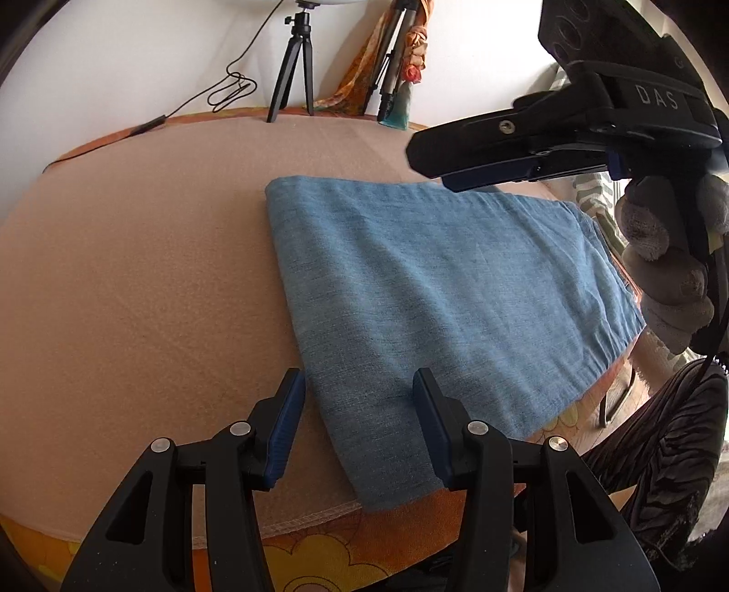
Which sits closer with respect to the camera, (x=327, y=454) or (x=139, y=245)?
(x=327, y=454)

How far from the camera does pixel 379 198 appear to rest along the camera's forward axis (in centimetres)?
22.3

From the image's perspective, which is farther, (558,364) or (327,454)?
(558,364)

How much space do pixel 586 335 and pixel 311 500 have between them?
9.76 inches

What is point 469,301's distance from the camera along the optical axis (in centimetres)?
17.7

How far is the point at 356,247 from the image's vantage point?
0.589 feet

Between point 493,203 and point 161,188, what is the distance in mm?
342

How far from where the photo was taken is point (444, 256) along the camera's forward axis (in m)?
0.200

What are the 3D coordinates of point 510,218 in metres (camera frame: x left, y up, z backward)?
(-0.165, 0.092, -0.266)

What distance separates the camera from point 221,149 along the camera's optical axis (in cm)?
26.4

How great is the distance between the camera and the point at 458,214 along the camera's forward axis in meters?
0.242

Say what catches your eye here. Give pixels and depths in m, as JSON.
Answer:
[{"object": "table", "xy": [137, 273], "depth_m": 0.139}, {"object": "pants", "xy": [433, 283], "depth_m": 0.176}]

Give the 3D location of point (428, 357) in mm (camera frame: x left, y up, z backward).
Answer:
(-36, -28, -141)

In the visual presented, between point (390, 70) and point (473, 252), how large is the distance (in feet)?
1.359

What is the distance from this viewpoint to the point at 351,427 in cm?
11.3

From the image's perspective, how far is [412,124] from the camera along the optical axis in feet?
1.735

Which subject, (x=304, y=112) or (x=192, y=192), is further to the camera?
(x=304, y=112)

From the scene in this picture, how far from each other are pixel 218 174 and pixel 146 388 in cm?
20.9
